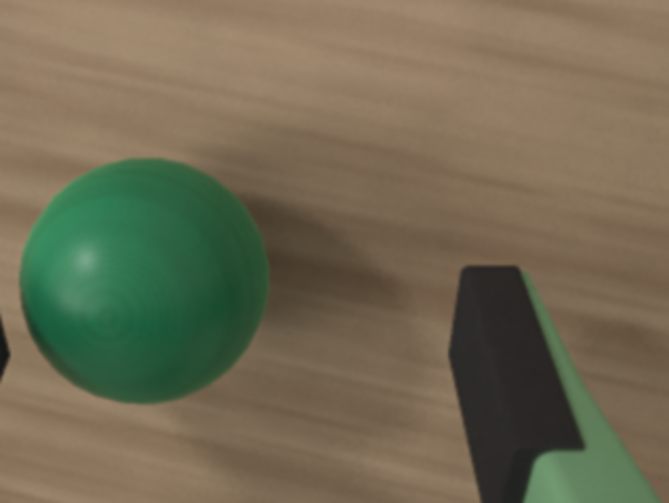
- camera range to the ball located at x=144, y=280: 0.12 m
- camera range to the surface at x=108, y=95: 0.16 m
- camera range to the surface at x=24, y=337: 0.17 m
